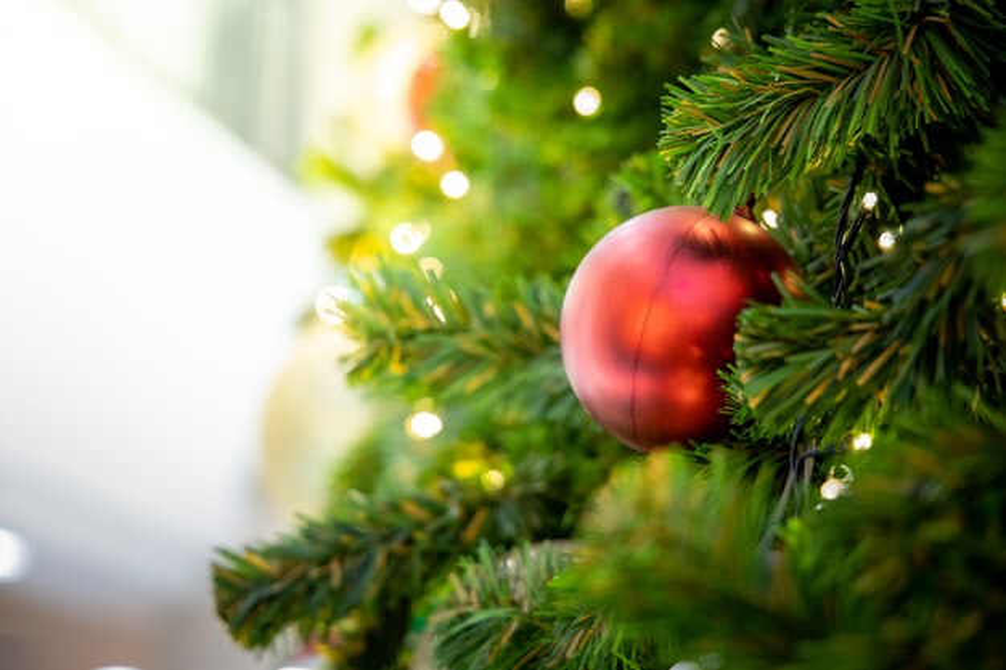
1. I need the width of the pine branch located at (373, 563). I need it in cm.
Maybe 5.9cm.
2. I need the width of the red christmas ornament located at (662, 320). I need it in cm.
Maybe 7.2cm.
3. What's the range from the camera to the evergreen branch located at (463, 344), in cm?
The evergreen branch located at (463, 344) sits about 54.7cm away.
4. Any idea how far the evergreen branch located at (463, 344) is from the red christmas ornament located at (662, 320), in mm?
Estimated: 131mm.
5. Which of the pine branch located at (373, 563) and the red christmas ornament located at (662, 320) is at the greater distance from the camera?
I think the pine branch.
